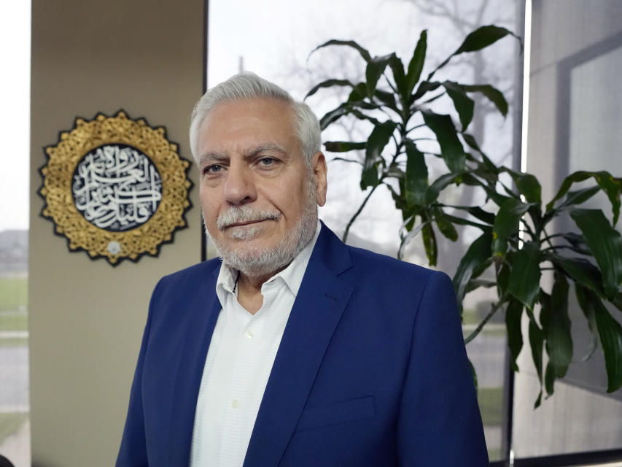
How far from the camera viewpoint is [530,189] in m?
1.78

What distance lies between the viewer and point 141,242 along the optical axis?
2619 mm

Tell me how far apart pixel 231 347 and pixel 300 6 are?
87.7 inches

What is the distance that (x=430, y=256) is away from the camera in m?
2.18

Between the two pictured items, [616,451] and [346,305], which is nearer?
[346,305]

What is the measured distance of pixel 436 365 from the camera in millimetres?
982

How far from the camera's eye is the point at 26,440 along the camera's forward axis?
2.61 meters

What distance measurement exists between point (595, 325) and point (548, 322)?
0.16 metres

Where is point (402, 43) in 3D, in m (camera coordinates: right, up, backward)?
(0.51, 1.05, -3.00)

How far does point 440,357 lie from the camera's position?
99cm

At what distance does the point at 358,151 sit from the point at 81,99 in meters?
1.42

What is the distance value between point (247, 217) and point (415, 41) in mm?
2279

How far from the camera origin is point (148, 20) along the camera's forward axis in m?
2.63

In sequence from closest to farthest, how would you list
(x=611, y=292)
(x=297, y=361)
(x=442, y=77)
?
(x=297, y=361)
(x=611, y=292)
(x=442, y=77)

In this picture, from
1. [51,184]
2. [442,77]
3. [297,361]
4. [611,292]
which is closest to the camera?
[297,361]

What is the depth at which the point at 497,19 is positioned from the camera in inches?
122

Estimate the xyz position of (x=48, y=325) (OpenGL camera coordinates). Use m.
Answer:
(-1.25, -0.44, -2.55)

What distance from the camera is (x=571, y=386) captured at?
3233 mm

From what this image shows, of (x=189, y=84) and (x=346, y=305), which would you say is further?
(x=189, y=84)

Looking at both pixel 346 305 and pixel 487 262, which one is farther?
pixel 487 262

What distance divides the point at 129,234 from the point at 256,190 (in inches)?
66.3

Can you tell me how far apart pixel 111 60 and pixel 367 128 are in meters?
1.33

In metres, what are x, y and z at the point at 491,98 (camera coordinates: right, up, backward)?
(0.70, 0.53, -2.11)
